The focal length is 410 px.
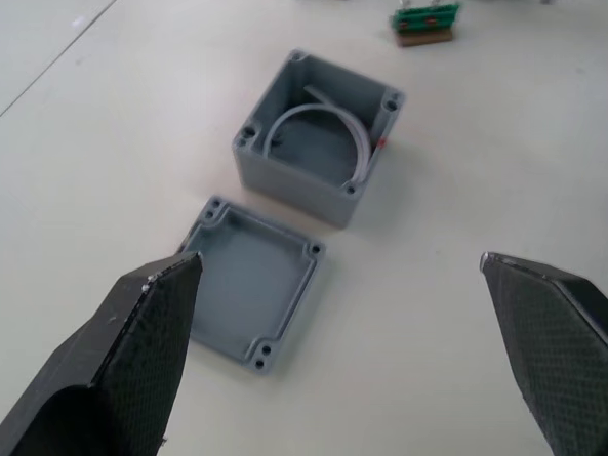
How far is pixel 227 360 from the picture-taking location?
8.14 inches

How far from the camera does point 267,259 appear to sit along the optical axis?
0.730 feet

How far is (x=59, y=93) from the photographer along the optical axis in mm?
270

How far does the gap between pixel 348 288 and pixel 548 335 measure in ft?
0.507

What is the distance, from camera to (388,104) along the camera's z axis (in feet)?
0.724

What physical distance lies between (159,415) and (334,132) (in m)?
0.213

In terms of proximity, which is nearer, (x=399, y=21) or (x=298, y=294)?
(x=298, y=294)

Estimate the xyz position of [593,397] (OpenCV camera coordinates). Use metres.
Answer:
(0.045, 0.027, 0.062)

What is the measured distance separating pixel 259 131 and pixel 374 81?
69 millimetres

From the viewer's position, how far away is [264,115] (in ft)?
0.750

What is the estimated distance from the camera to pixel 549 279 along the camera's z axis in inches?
2.95

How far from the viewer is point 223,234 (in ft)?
0.745

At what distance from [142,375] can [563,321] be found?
72 millimetres

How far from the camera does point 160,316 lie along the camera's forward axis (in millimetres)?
73

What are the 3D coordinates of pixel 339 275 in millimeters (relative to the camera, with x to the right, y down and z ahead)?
(21, 27, 230)

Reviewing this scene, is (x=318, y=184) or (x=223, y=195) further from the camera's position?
(x=223, y=195)

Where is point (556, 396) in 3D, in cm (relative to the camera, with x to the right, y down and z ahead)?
(4.5, 3.0, 7.1)

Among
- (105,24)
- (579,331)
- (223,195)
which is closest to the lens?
(579,331)

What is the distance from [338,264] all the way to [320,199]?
40 millimetres

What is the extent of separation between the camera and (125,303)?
67 millimetres

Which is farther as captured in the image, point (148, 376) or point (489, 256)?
point (489, 256)

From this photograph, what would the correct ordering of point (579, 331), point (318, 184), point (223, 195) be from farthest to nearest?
point (223, 195)
point (318, 184)
point (579, 331)

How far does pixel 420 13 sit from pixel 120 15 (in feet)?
0.723
